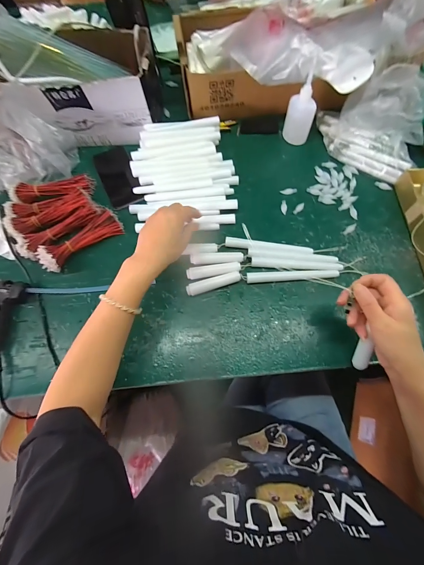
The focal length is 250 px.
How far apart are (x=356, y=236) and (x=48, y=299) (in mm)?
547

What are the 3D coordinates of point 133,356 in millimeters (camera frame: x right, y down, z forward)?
(-116, 109, 395)

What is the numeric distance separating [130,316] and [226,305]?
15.1 cm

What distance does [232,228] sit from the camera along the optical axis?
463 millimetres

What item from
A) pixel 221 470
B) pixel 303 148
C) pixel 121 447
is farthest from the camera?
pixel 121 447

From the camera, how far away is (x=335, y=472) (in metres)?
0.335

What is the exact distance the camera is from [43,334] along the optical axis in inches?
16.44

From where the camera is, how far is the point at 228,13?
1.701 feet

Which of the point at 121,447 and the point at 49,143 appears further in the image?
the point at 121,447

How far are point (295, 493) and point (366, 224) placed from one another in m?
0.420

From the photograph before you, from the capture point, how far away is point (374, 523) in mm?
238

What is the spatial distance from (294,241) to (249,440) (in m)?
0.361

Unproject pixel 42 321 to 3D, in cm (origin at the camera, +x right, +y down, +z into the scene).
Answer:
(-27.1, 6.0, 42.6)

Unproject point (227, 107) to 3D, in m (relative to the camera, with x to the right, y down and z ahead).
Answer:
(0.036, -0.390, 0.529)

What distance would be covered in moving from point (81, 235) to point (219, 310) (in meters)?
0.279

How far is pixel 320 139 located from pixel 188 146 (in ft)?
0.951

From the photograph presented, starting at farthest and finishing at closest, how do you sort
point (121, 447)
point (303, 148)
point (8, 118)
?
point (121, 447), point (303, 148), point (8, 118)

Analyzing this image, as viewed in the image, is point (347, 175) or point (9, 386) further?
point (347, 175)

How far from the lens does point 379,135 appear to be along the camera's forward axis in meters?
0.466

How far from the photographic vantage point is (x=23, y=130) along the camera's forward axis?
432 mm

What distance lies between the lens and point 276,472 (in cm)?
32.4

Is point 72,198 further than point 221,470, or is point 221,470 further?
point 72,198

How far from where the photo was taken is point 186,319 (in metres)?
0.411
